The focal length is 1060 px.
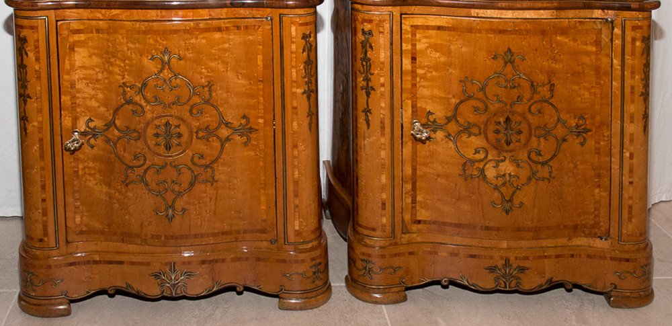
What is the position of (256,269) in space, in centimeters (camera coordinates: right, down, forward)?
(-17, 23, 227)

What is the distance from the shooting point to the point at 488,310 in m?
2.31

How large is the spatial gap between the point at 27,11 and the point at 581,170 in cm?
116

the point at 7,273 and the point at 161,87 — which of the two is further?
the point at 7,273

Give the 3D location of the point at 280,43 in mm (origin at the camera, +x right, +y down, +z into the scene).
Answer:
(-111, -239, 2125)

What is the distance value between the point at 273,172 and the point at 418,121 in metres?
0.32

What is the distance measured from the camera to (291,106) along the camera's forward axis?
7.11ft

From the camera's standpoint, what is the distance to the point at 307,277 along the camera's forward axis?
89.6 inches

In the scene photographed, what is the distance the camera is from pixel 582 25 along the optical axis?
212 centimetres

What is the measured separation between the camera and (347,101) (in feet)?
8.43

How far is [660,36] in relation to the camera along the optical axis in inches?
113

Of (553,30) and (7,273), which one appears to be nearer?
(553,30)

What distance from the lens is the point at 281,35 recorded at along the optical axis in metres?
2.12

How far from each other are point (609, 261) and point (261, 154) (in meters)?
0.77

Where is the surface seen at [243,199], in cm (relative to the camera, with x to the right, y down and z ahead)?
(-19, 8, 222)

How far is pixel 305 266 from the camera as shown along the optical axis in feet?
7.43

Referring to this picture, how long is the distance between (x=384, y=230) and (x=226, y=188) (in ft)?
1.14

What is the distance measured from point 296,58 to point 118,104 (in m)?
0.37

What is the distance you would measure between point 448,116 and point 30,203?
88 cm

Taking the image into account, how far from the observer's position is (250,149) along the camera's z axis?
2.19 meters
